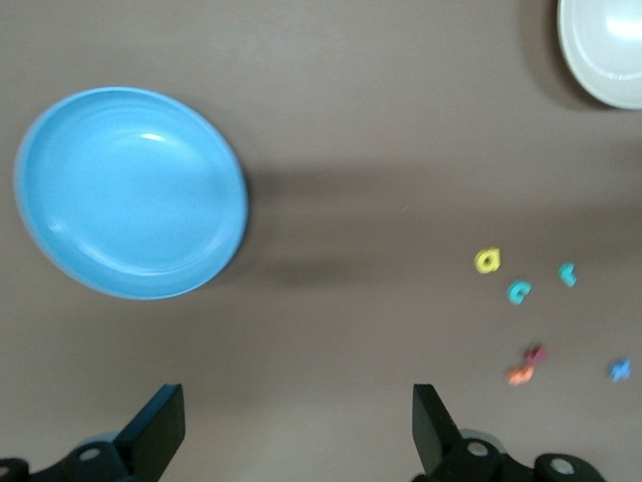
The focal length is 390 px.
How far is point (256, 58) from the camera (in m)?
0.350
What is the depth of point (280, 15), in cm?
34.1
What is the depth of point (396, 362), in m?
0.477
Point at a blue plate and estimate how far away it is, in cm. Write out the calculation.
Pixel: (130, 190)
Edge pixels: (131, 88), (131, 298)
Apparent size = 298 - 88 = 210 px
Physical size ≈ 19.7 cm
Depth = focal length × physical size / apparent size = 390 × 19.7 / 210 = 36.6 cm
